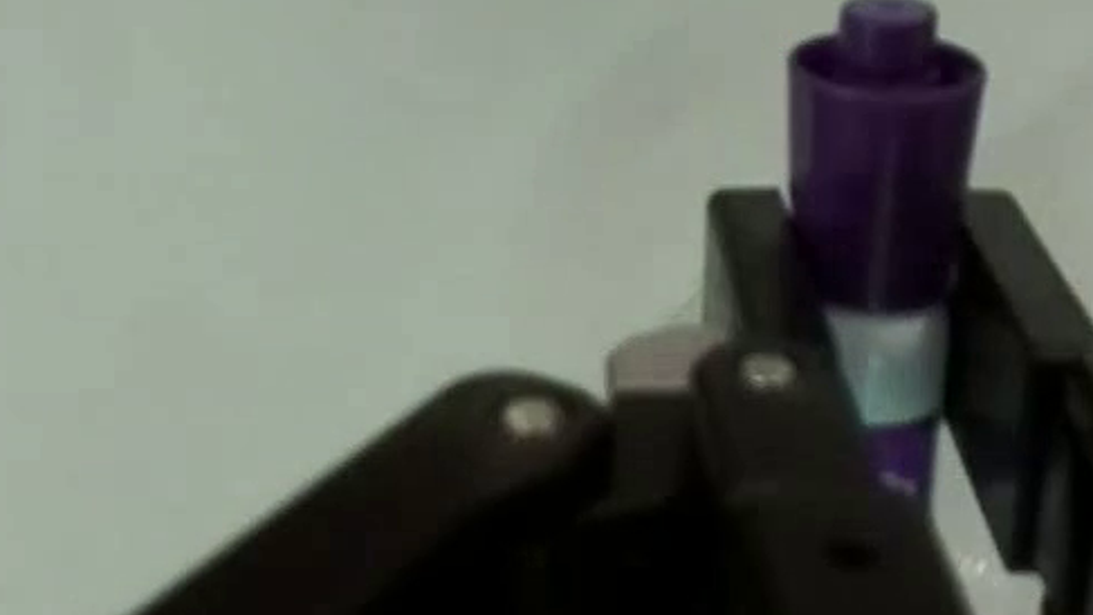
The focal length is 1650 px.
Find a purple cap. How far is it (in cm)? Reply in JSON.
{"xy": [878, 81], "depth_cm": 15.9}
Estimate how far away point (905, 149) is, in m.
0.155
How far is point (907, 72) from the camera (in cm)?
16.0
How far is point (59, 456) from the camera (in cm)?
36.8
